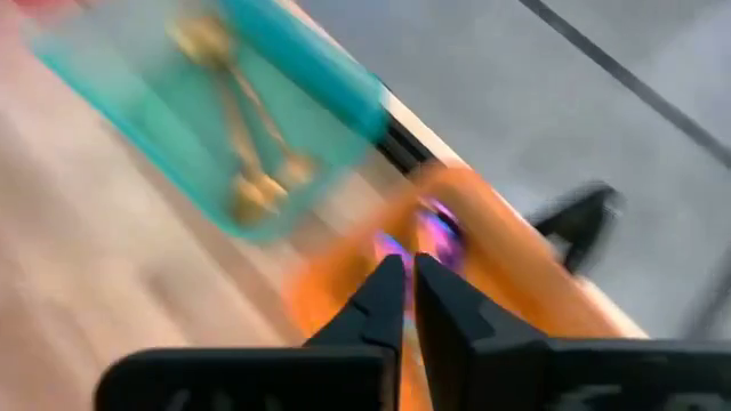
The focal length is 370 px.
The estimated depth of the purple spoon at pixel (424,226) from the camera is 222 millimetres.
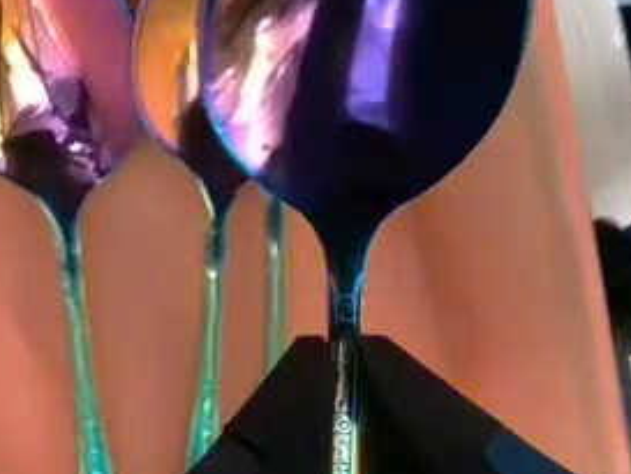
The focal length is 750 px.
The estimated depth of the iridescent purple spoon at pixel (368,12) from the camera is 91 millimetres.
